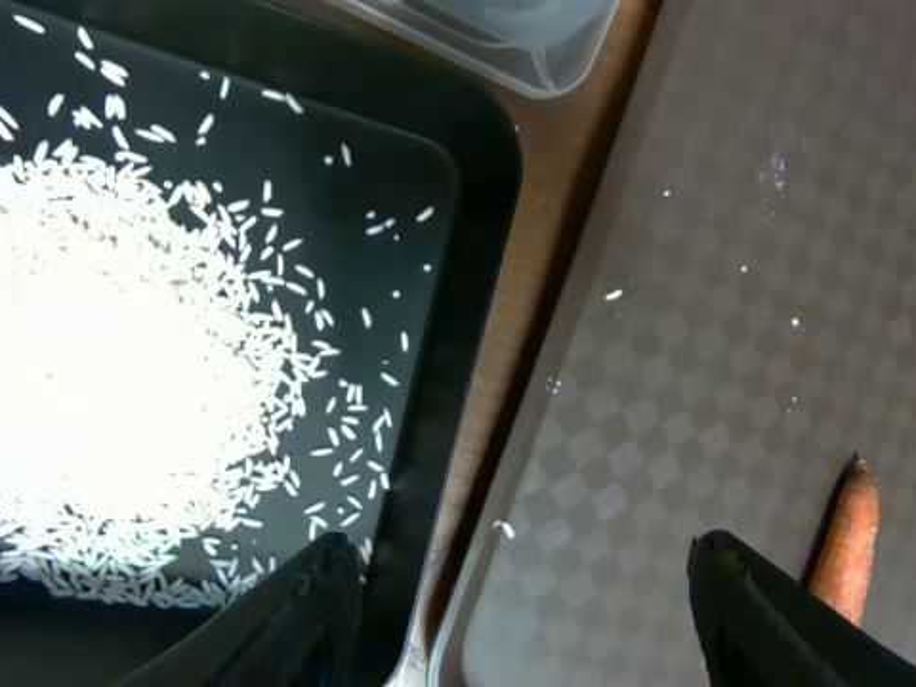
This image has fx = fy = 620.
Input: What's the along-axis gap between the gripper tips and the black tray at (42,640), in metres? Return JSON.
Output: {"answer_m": 0.050}
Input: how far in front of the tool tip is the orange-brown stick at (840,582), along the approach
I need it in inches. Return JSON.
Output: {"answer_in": 4.4}
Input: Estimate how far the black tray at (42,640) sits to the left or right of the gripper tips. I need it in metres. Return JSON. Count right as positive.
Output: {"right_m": -0.137}
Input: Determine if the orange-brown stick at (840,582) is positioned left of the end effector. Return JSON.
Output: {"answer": false}
